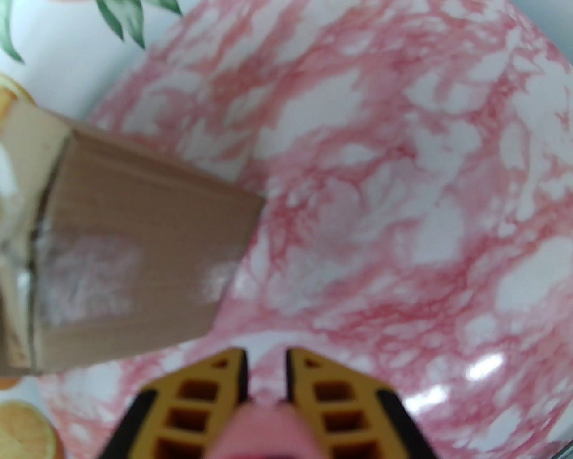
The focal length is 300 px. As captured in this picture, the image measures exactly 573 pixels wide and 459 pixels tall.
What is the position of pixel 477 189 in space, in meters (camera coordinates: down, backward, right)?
(-0.018, -0.167, 0.146)

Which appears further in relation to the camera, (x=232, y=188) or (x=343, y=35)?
(x=343, y=35)

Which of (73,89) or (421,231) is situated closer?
(421,231)

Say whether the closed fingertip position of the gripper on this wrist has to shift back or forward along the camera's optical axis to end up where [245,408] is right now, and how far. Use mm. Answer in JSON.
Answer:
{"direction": "back", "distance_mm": 34}

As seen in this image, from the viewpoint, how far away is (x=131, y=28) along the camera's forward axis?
0.337 metres

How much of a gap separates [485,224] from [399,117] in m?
0.101

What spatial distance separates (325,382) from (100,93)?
1.705ft

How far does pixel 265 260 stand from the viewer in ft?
0.762

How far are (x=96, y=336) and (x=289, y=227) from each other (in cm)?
15.7

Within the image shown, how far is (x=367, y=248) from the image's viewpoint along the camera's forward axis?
0.199 metres

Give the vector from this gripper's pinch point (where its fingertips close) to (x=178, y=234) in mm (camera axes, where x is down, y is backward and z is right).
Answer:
(-38, -77, -54)

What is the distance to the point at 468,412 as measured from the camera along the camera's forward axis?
14.0 cm

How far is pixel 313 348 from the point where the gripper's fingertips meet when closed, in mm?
130

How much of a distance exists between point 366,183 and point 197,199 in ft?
0.386

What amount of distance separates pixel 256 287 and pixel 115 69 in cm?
40.9

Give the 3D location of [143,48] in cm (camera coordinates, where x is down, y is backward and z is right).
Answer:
(-26.3, -38.1, -19.7)

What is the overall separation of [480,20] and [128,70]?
0.462 metres

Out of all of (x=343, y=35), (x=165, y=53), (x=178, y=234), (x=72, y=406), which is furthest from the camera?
(x=72, y=406)

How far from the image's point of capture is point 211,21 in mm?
307

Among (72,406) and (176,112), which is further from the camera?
(72,406)

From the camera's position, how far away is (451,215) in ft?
0.573

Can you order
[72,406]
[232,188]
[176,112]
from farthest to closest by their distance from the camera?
[72,406] > [176,112] > [232,188]

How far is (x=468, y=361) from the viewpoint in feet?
0.498

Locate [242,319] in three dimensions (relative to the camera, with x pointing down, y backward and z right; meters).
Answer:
(0.086, -0.234, -0.021)

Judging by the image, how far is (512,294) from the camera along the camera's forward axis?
14.5 cm

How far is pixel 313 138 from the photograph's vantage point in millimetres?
228

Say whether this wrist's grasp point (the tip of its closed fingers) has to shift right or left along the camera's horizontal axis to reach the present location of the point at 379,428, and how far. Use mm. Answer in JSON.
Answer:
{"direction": "right", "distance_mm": 21}
